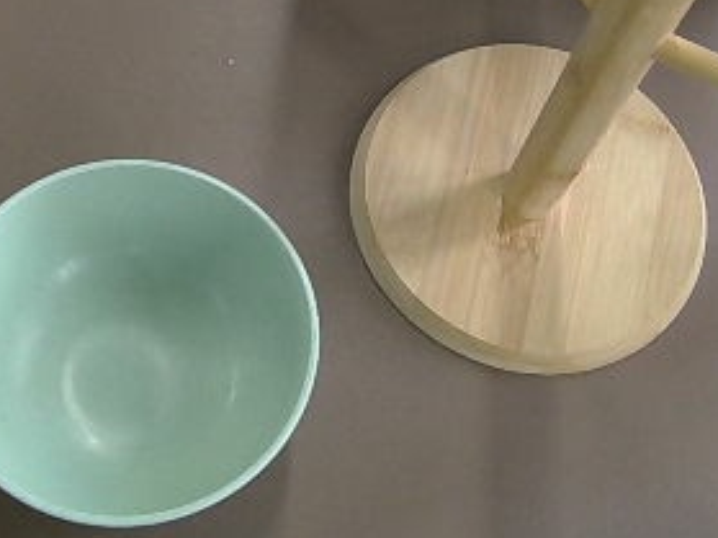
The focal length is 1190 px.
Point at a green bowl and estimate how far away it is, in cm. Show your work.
Position in the image: (129, 320)
Endpoints: (124, 160), (124, 523)
Apparent size = 523 - 160 = 363 px
Physical size ≈ 13.1 cm
Depth = focal length * physical size / apparent size = 1190 * 13.1 / 363 = 42.9 cm
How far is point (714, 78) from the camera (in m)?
0.37
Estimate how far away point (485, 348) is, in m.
0.47
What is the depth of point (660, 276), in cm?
48.6
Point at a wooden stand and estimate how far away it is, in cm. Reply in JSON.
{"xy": [523, 189], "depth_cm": 47.3}
